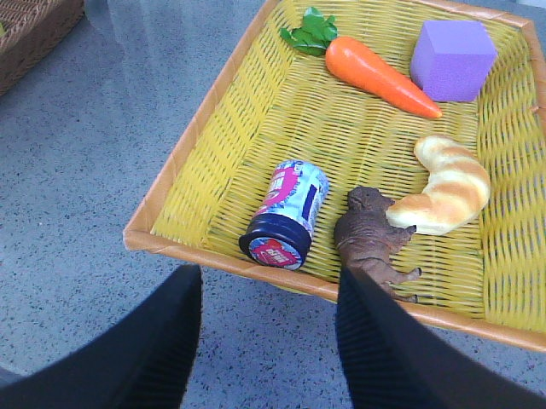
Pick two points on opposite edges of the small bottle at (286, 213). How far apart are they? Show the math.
Physical span ≈ 4.1 cm
Edge pixels: (263, 201), (313, 227)
Apparent span = √((313 − 263)² + (227 − 201)²) = 56 px
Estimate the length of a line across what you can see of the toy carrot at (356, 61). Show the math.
Physical span ≈ 17.7 cm
Edge pixels: (303, 24), (437, 118)
Apparent span = √((437 − 303)² + (118 − 24)²) = 164 px
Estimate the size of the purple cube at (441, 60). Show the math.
Physical span ≈ 8.3 cm
Edge pixels: (411, 60), (494, 60)
Apparent span = 494 − 411 = 83 px
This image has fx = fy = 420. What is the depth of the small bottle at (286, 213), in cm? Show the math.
Depth = focal length × physical span / apparent span = 420 × 4.1 / 56 = 30.7 cm
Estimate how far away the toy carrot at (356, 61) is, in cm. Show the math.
Depth = focal length × physical span / apparent span = 420 × 17.7 / 164 = 45.3 cm
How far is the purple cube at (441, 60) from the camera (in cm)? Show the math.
Depth = focal length × physical span / apparent span = 420 × 8.3 / 83 = 42.0 cm
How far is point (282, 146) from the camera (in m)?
0.41
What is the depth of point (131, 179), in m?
0.38
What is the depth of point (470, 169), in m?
0.34
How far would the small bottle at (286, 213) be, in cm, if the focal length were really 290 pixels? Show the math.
Depth = focal length × physical span / apparent span = 290 × 4.1 / 56 = 21.2 cm
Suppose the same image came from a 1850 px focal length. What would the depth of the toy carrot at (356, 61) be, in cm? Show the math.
Depth = focal length × physical span / apparent span = 1850 × 17.7 / 164 = 199.7 cm
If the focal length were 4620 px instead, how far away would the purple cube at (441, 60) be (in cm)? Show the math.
Depth = focal length × physical span / apparent span = 4620 × 8.3 / 83 = 462.0 cm
